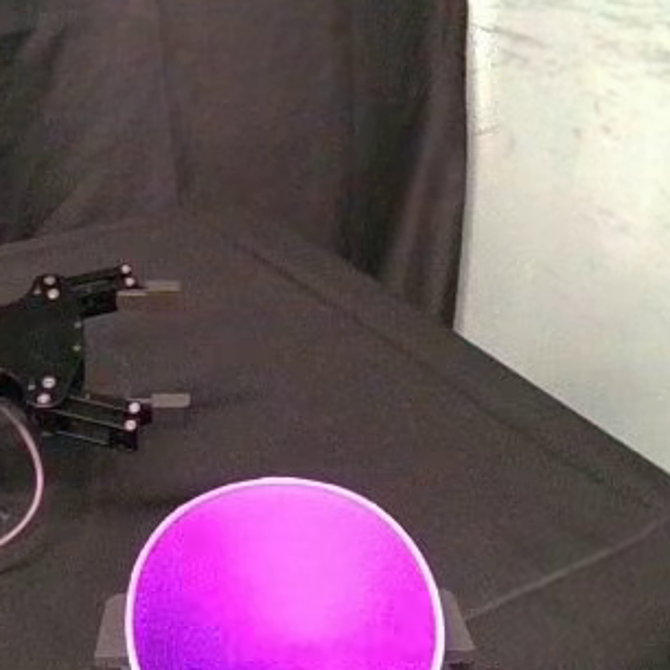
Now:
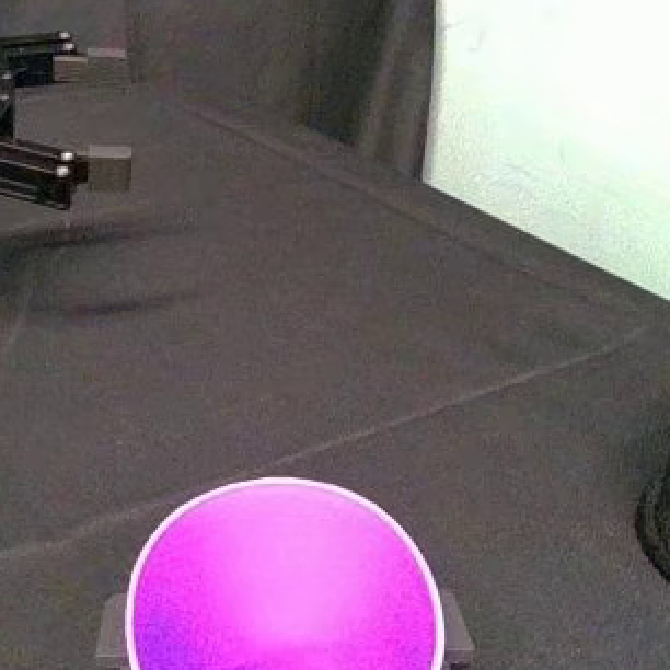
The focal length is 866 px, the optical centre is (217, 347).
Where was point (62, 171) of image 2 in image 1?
[130, 425]
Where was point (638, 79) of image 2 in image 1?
[663, 204]
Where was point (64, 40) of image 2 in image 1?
[126, 275]
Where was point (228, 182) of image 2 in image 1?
[273, 338]
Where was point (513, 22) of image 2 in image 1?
[542, 137]
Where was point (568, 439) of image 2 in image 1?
[582, 655]
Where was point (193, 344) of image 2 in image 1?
hidden
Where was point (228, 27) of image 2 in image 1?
[269, 150]
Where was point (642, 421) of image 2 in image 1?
[651, 633]
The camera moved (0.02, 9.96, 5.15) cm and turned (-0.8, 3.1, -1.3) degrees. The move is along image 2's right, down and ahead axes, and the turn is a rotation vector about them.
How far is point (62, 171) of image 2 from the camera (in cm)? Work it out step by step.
Same point in image 1: (130, 425)
Lens distortion: small
Without the rotation = (130, 425) rotated by (0.8, -3.1, 1.3) degrees = (81, 411)
Shift in y = 411 - 171 = 240 px
Pixels from centre = 411 - 347 = 64 px
Depth = (focal length * move down - pixels from centre * move ahead) / shift = (866 * 9.96 - 64 * 5.15) / 240 = (8625.36 - 329.6) / 240 = 8295.76 / 240 = 34.6 cm
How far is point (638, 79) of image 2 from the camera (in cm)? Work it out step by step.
Same point in image 1: (663, 204)
Lens distortion: small
Without the rotation = (663, 204) rotated by (0.8, -3.1, 1.3) degrees = (609, 205)
Shift in y = 205 - 79 = 126 px
Pixels from centre = 205 - 347 = -142 px
Depth = (focal length * move down - pixels from centre * move ahead) / shift = (866 * 9.96 - (-142) * 5.15) / 126 = (8625.36 - (-731.3)) / 126 = 9356.66 / 126 = 74.3 cm
